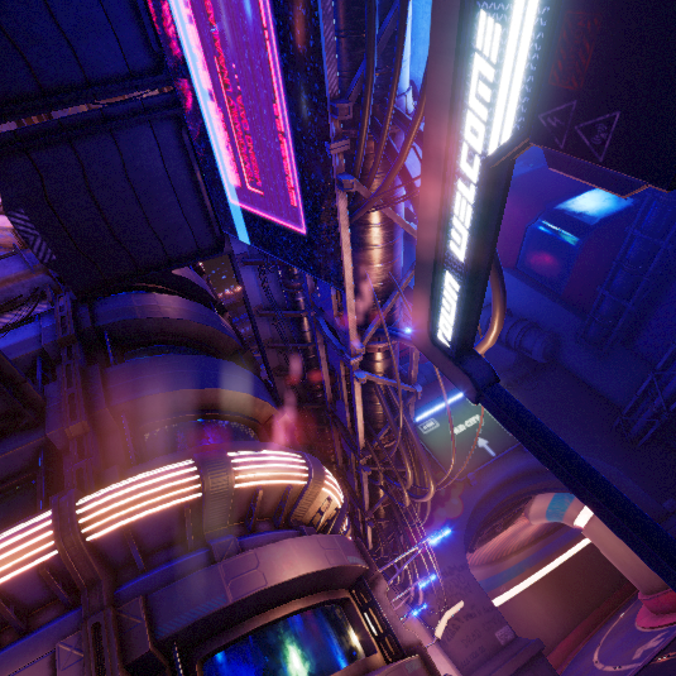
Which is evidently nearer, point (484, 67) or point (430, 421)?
point (484, 67)

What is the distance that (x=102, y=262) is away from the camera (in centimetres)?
1045

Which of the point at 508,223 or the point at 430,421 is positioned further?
the point at 508,223

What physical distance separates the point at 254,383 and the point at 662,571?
9667mm

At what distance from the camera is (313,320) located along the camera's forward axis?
456 inches

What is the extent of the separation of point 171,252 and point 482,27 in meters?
10.4

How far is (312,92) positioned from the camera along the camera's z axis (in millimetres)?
6052

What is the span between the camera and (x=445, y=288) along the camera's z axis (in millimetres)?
3563

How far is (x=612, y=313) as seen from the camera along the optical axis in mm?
31291

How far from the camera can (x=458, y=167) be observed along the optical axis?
286 cm

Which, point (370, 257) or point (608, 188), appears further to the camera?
point (370, 257)

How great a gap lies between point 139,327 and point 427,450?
24.1m

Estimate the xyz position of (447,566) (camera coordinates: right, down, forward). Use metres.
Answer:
(6.87, 14.40, 24.98)

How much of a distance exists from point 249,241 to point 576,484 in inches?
343

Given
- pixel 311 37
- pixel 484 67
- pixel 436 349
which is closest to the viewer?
pixel 484 67

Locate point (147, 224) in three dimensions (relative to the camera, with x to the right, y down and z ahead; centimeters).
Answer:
(-494, -291, 1046)

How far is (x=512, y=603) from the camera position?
50.4 metres

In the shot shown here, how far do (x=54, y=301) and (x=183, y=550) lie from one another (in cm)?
802

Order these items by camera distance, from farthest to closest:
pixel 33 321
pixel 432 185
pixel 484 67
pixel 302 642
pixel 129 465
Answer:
pixel 33 321 > pixel 129 465 > pixel 302 642 > pixel 432 185 > pixel 484 67

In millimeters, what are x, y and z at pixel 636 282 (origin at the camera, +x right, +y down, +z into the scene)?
(21178, -3877, 29394)

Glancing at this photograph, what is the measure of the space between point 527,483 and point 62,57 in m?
34.6

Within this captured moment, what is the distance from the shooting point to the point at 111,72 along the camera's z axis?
839 cm

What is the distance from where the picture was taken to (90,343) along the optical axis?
10.4m
